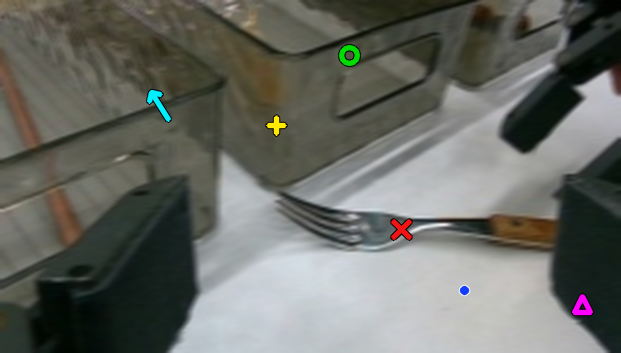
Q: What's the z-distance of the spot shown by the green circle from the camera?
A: 9.1 in
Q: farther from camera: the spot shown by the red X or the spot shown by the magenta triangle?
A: the spot shown by the red X
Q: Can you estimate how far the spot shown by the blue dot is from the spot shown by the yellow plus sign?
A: 4.4 in
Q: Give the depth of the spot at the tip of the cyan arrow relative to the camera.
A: 9.3 in
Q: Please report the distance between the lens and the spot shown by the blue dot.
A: 8.8 in
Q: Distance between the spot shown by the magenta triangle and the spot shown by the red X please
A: 6.1 in
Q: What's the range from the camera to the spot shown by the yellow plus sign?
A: 9.1 in
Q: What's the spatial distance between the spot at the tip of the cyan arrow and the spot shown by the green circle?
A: 3.6 in
